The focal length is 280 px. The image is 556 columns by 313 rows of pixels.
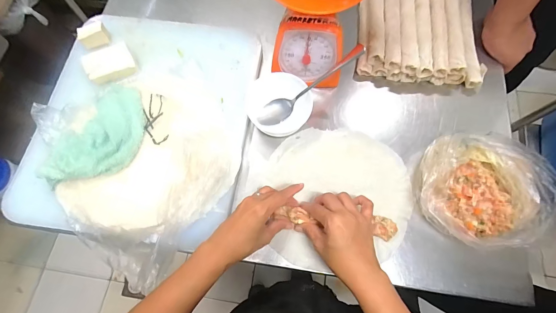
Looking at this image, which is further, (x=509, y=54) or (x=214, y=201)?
(x=509, y=54)

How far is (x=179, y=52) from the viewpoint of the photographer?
490 millimetres

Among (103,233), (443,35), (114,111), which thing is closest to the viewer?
(103,233)

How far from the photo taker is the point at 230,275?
1.188 meters

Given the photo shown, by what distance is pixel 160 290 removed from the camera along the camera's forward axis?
12.72 inches

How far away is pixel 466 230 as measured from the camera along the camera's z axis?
1.255 ft

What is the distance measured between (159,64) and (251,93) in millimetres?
170

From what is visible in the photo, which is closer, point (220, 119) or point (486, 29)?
point (220, 119)

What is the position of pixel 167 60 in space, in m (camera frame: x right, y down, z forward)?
(-0.193, -0.167, 0.484)

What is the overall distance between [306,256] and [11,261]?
160.7 centimetres

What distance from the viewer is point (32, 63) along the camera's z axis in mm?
1214

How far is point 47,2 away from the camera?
117.6 centimetres

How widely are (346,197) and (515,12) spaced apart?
0.435 metres

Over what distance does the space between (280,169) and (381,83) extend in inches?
9.95

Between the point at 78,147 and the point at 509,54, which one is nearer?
the point at 78,147

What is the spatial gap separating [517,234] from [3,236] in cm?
187.9

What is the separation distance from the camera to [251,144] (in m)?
0.464

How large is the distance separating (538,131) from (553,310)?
1073 millimetres

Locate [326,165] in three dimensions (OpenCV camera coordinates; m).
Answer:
(0.080, 0.015, 0.458)

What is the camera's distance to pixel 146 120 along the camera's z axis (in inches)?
16.99

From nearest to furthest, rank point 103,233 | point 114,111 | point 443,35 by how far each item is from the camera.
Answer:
point 103,233, point 114,111, point 443,35

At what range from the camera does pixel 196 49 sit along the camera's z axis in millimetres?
494

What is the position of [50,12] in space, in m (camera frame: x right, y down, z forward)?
(-0.986, -0.624, 1.197)
